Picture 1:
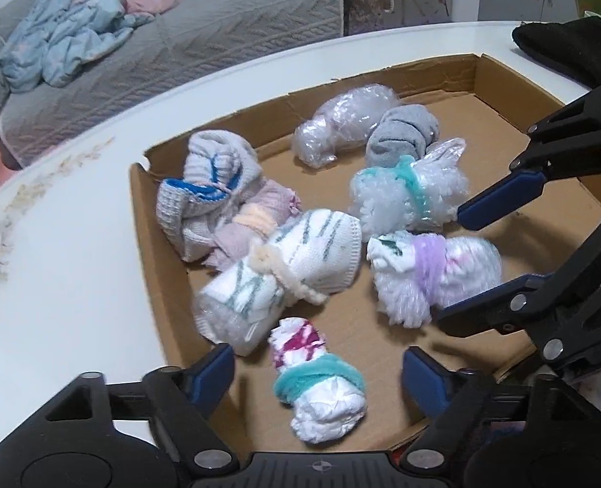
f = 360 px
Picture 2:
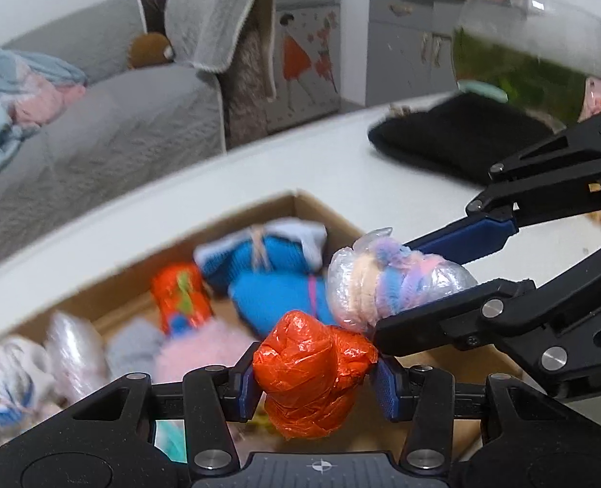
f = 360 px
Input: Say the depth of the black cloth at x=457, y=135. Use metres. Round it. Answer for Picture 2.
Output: About 0.38 m.
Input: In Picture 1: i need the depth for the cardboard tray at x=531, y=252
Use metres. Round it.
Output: Roughly 0.20 m.
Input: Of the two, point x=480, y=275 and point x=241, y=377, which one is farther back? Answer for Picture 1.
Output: Point x=241, y=377 is further away.
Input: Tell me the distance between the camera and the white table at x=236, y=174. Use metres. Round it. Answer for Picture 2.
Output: The depth is 0.42 m.
